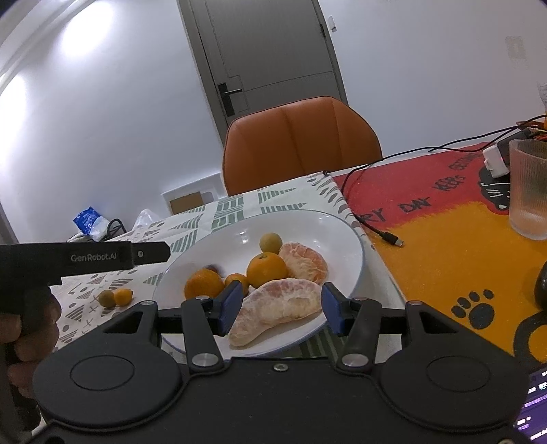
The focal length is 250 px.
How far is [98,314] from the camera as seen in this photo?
0.29 meters

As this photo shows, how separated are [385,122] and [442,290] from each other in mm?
1217

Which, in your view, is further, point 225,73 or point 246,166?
point 225,73

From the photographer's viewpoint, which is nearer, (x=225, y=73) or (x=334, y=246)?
(x=334, y=246)

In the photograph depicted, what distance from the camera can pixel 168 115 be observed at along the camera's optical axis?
4.967ft

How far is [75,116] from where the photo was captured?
138.5 centimetres

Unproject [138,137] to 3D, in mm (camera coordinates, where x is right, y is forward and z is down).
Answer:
(-1022, 1551, -630)

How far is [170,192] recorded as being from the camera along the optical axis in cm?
170.9

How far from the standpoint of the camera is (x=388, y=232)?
293 mm

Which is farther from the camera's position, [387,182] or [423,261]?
[387,182]

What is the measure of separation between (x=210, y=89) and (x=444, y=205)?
1613mm

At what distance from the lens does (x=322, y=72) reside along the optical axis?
4.854ft

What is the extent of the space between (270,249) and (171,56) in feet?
5.66

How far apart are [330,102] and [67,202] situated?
224.4 cm

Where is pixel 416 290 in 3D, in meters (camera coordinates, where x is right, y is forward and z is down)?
(0.123, 0.203, 0.059)

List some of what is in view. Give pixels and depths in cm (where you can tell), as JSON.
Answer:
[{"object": "small orange fruit", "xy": [236, 277]}, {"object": "small yellow-green fruit", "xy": [271, 242], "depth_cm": 29.2}, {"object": "big peeled segment", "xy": [277, 307], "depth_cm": 20.6}]

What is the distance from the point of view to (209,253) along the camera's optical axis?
0.994ft

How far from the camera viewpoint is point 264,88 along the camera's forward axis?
1.50 metres
